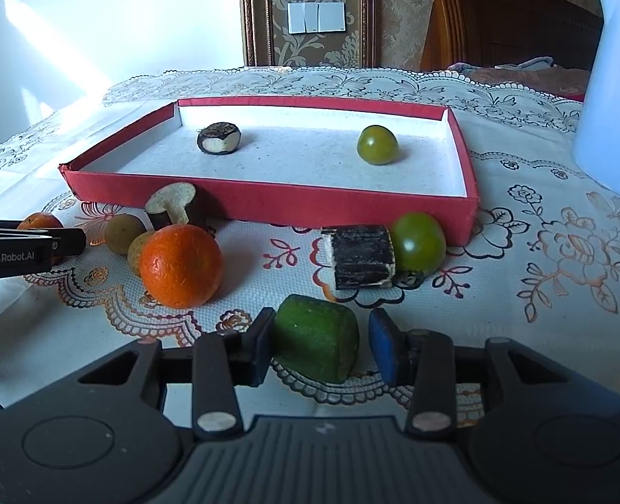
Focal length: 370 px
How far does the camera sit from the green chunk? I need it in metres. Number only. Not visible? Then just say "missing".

0.126

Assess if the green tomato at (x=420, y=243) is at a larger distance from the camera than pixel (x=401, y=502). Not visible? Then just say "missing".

Yep.

